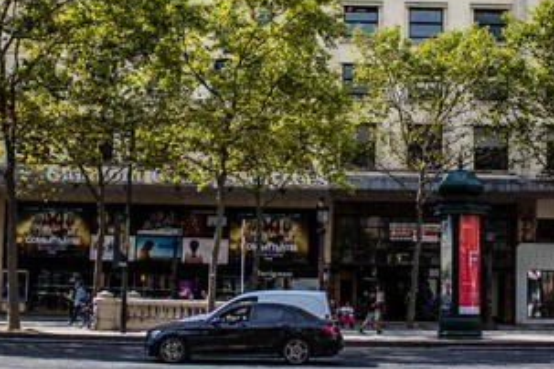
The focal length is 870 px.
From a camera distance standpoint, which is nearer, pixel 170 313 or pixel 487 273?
pixel 170 313

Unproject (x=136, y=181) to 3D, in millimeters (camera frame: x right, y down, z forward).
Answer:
(-6110, -126, 38263)

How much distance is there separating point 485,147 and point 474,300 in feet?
43.1

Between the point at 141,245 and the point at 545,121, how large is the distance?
1821 cm

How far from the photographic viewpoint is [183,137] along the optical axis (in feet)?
96.3

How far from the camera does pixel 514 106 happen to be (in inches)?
1321

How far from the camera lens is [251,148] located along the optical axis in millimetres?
28367

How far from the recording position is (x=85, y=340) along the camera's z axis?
2538cm

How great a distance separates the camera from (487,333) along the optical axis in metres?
31.1

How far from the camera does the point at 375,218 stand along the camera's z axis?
3904 cm

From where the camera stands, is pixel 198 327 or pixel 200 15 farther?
pixel 200 15

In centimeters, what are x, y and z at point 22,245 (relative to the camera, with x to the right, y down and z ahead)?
(-1129, 272, 3947)

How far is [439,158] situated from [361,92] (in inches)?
293

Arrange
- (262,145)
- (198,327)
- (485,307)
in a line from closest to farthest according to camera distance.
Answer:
(198,327), (262,145), (485,307)

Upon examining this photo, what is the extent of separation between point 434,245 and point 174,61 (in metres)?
16.1

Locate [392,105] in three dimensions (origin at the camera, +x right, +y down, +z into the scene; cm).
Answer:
(439, -303, 3286)

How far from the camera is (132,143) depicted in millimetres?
29077

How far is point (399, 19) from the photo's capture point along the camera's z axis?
40282mm

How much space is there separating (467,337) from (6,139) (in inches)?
600

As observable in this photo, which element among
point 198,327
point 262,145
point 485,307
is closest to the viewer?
point 198,327

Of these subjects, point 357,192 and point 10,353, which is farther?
point 357,192

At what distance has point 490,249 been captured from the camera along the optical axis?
3875 centimetres

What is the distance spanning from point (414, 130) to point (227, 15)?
8675mm
